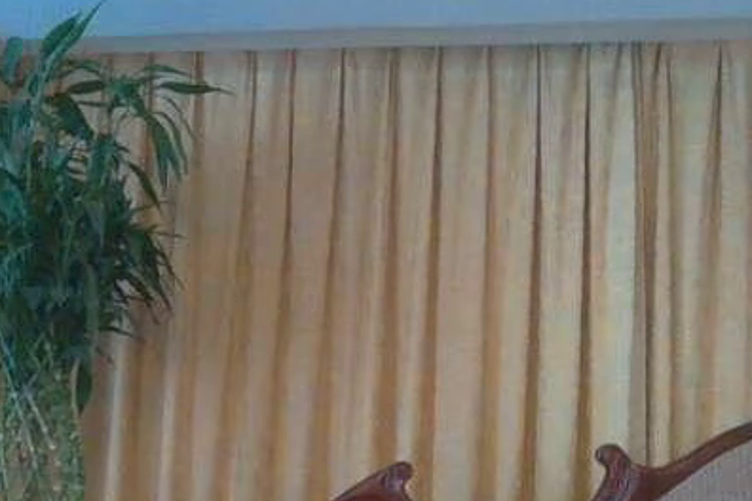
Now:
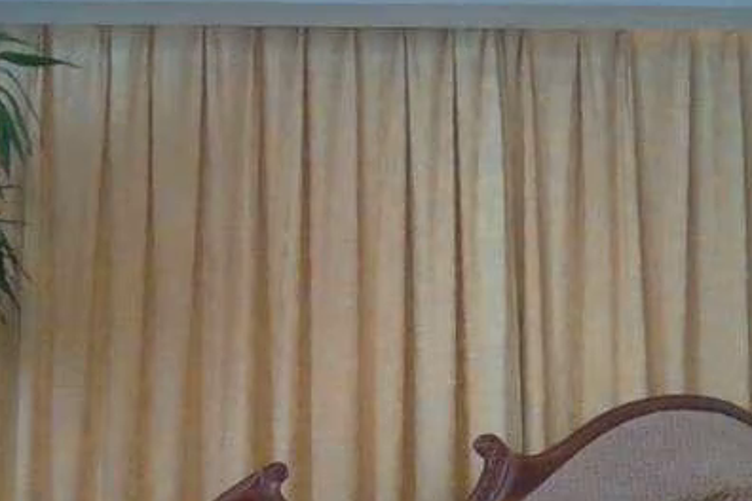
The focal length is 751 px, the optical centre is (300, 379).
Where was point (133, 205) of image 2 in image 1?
[273, 218]
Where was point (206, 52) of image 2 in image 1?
[344, 73]
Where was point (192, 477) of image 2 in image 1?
[320, 471]
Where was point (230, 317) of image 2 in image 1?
[360, 324]
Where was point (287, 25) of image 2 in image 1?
[422, 45]
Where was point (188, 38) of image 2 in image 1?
[328, 61]
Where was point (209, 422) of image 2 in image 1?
[337, 421]
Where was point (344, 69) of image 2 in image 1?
[477, 86]
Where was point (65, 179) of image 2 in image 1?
[212, 193]
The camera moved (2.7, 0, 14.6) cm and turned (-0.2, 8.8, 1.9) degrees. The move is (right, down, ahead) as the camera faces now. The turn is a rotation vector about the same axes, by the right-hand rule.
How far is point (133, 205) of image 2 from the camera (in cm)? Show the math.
In image 1: (273, 218)
Lens distortion: small
With the camera's turn undone = (273, 218) rotated by (0.2, -8.8, -1.9) degrees = (150, 215)
Shift in x = 150 - 133 = 17 px
Pixels from centre = 150 - 300 = -150 px
Depth = (focal length · move right - pixels from centre · move ahead) / shift = (751 · 2.7 - (-150) · 14.6) / 17 = (2027.7 - (-2190)) / 17 = 4217.7 / 17 = 248.1 cm
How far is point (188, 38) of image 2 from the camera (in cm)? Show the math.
In image 1: (328, 61)
Lens distortion: small
With the camera's turn undone = (328, 61) rotated by (0.2, -8.8, -1.9) degrees = (201, 57)
Shift in y = 57 - 38 = 19 px
Pixels from centre = 57 - 379 = -322 px
Depth = (focal length · move down - pixels from centre · move ahead) / shift = (751 · 0 - (-322) · 14.6) / 19 = (0 - (-4701.2)) / 19 = 4701.2 / 19 = 247.4 cm
